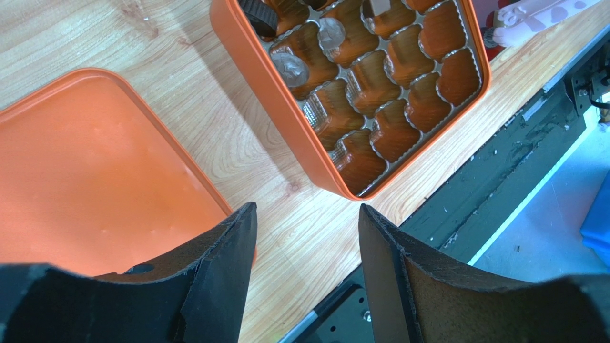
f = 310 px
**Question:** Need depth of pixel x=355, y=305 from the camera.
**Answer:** It's 0.320 m away.

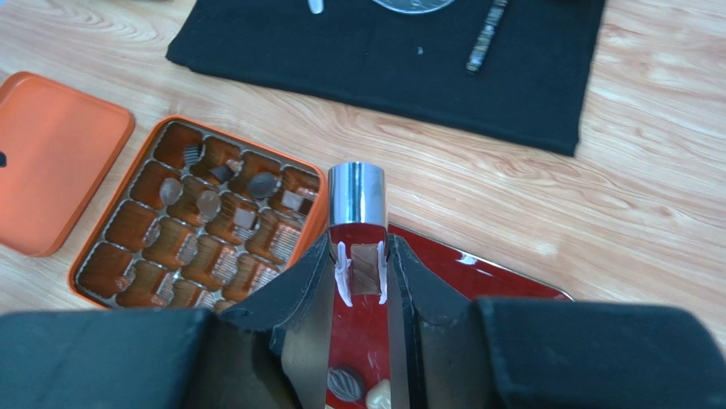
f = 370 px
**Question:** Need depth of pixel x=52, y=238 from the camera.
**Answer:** It's 0.387 m away.

